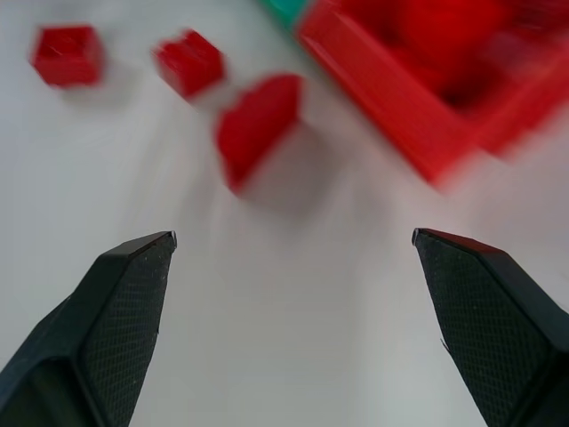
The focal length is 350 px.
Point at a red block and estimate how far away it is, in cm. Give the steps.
Position in the image: (252, 128)
Edges: (221, 163), (294, 76)
Size in pixels = √((294 − 221)² + (163 − 76)²) = 114 px
Actual size ≈ 5.8 cm
Distance = focal length × actual size ÷ size in pixels = 350 × 5.8 ÷ 114 = 17.8 cm
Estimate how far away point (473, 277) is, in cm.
7.4
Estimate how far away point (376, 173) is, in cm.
19.1
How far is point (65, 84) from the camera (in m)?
0.213
